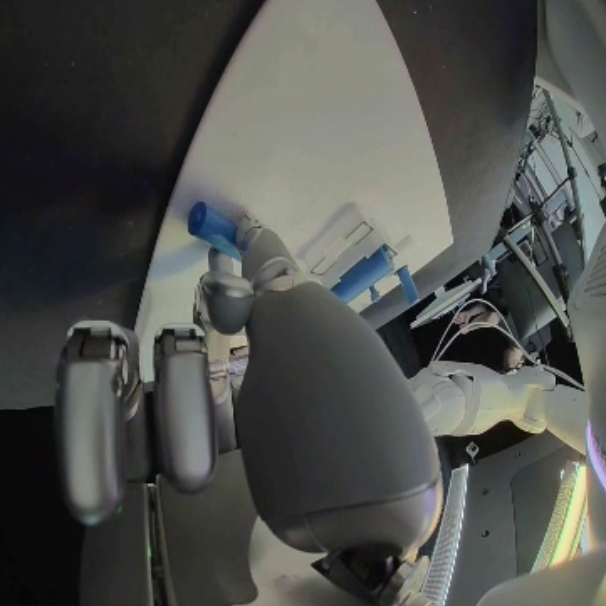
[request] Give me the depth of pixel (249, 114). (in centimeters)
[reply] 7.7 cm
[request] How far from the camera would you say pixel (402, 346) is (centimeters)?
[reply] 208.2 cm
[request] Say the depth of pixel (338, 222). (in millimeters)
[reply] 164 mm
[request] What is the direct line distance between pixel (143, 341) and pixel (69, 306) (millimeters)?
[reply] 82 mm
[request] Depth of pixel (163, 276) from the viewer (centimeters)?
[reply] 12.7 cm
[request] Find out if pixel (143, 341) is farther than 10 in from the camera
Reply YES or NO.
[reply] NO
